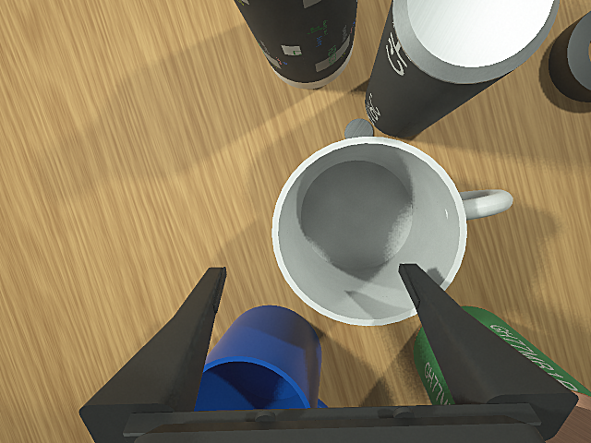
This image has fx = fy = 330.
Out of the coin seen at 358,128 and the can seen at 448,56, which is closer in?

the can

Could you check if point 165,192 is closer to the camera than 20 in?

yes

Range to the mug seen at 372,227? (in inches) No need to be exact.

approximately 10 in

